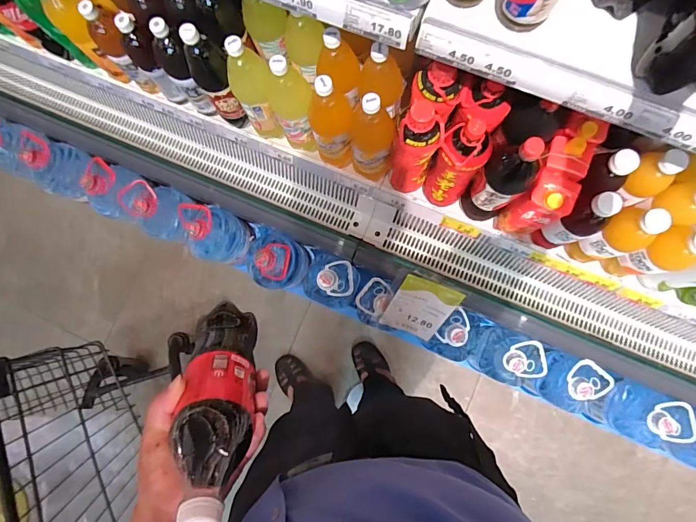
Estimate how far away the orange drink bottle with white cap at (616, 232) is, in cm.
76.5
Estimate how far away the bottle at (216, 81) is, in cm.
82.5
